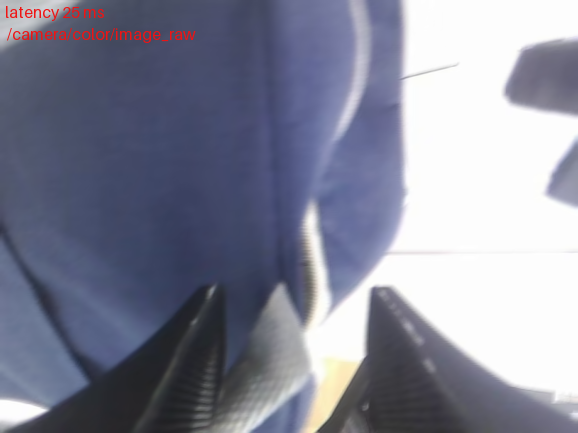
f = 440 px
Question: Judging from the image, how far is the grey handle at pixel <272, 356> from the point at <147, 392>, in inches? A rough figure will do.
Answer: 2 inches

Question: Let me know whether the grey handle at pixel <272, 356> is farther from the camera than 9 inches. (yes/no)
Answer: no

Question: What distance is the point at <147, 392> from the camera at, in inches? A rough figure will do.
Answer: 3 inches

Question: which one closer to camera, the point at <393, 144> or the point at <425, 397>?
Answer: the point at <425, 397>

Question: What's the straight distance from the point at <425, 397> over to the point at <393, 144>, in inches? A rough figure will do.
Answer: 6 inches

